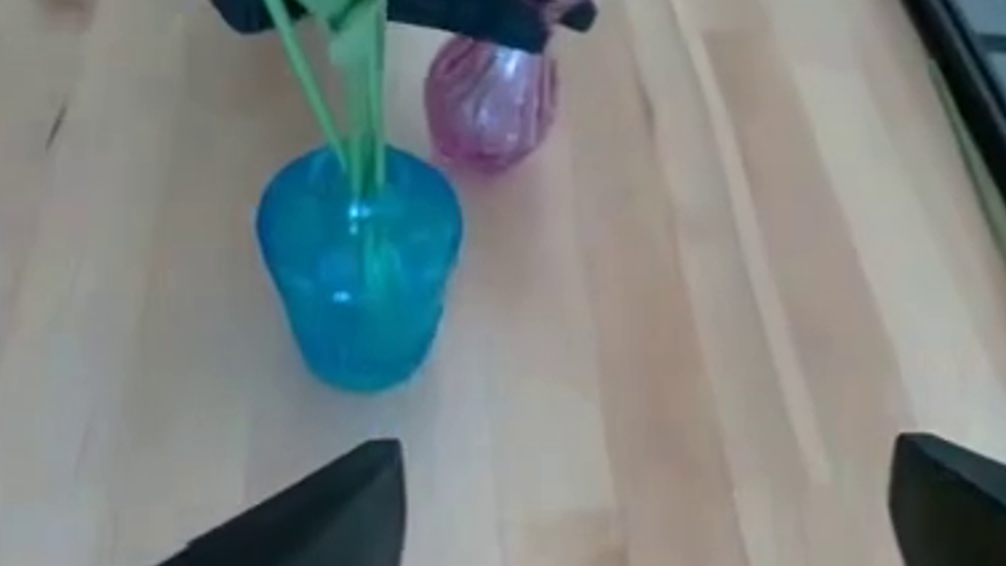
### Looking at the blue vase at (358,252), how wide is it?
60 mm

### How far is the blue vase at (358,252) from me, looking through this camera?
285 mm

